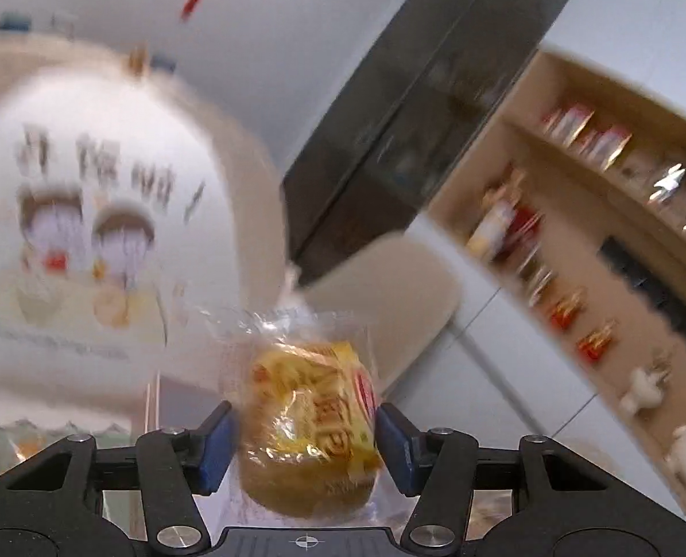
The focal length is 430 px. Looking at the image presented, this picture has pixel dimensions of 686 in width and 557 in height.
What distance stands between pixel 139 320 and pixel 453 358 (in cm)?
104.6

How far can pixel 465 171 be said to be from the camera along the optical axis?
54.99 inches

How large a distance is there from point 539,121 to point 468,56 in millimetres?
372

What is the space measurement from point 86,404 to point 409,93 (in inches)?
65.26

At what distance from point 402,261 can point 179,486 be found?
4.192 feet

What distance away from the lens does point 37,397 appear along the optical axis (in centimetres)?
27.5

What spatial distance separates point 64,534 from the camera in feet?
0.16

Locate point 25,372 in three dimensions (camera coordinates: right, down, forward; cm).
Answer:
(-25.4, 7.2, 27.0)

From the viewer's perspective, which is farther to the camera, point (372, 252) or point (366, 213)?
point (366, 213)

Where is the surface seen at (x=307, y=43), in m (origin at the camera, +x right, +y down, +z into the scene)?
(-0.137, -1.070, 1.734)

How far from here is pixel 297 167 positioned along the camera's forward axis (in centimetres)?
203.9

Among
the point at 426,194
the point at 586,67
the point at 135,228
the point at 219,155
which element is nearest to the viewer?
the point at 135,228

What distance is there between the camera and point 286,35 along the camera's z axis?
167.0 centimetres

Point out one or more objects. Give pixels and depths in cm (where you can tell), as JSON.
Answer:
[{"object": "clear-wrapped yellow bun", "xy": [310, 433]}, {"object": "domed white food cover", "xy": [62, 227], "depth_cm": 28.8}]

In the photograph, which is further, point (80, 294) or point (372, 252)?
point (372, 252)

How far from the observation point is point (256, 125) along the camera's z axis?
6.204 feet

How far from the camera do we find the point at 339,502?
118 millimetres

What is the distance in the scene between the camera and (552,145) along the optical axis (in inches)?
48.41
